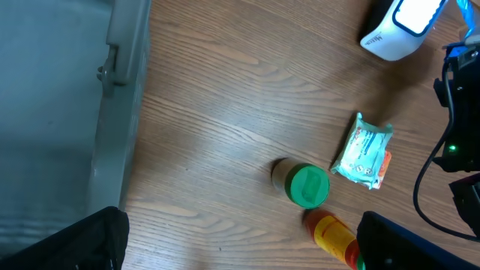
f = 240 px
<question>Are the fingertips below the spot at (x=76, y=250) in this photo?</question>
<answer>No.</answer>
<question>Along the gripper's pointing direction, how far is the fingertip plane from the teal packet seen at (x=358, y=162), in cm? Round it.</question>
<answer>31 cm.</answer>
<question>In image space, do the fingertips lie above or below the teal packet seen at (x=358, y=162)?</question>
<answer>Below.</answer>
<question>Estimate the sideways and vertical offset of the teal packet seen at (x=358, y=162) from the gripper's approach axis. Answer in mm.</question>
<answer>215 mm to the right; 167 mm down.</answer>
